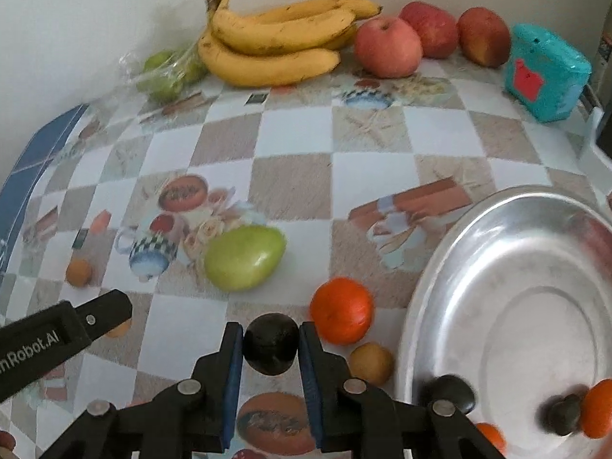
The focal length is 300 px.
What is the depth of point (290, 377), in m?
0.169
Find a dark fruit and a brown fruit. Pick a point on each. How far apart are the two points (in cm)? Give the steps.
Dark fruit: at (272, 336), depth ~ 11.7 cm
Brown fruit: at (371, 362), depth ~ 13.9 cm
Offset in the image plane ~ 5.6 cm
Depth offset = 13.9 - 11.7 = 2.2 cm
Straight-line distance = sqrt(offset in the image plane**2 + depth offset**2) = sqrt(5.6**2 + 2.2**2) = 6.0 cm
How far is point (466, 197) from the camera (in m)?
0.180
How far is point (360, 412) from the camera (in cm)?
6.9
